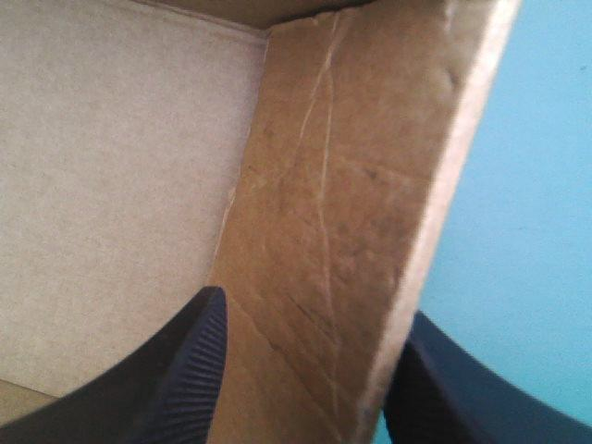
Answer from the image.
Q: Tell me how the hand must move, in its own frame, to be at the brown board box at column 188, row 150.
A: 4.6 cm to the left, 2.6 cm up, 8.1 cm forward
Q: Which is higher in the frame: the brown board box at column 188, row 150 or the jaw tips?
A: The brown board box at column 188, row 150
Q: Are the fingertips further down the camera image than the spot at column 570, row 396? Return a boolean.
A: False
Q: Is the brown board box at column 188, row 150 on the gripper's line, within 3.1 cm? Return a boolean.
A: False
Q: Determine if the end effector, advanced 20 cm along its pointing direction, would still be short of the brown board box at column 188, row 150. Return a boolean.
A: False
